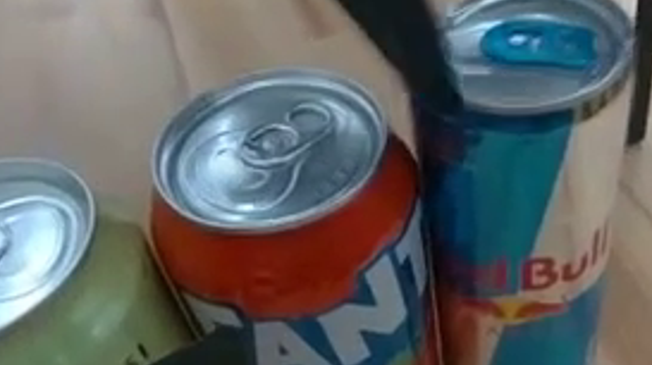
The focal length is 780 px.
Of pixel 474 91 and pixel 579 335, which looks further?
pixel 579 335

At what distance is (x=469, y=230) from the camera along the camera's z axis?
188 mm

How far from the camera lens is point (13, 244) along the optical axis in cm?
17.6

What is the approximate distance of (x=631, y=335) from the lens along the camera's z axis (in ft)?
0.858

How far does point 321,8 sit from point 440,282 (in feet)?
0.868

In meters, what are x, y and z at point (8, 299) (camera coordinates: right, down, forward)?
(-0.064, 0.024, 0.164)

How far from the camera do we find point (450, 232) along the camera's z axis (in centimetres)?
19.4

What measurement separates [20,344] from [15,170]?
50 millimetres

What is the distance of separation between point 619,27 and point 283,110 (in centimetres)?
8.2

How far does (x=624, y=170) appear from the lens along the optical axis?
0.315 metres

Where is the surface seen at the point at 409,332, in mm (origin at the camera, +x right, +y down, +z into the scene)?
(22, 39, 199)

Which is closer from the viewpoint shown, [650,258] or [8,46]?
[650,258]

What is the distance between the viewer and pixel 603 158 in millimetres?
174

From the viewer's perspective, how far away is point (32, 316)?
16.1 cm

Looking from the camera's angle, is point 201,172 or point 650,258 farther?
point 650,258

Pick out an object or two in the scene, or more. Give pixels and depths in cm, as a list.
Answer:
- orange can [302, 268]: 16.8 cm
- blue can [533, 203]: 17.6 cm

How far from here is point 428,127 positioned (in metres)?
0.179

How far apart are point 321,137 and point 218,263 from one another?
3.8cm
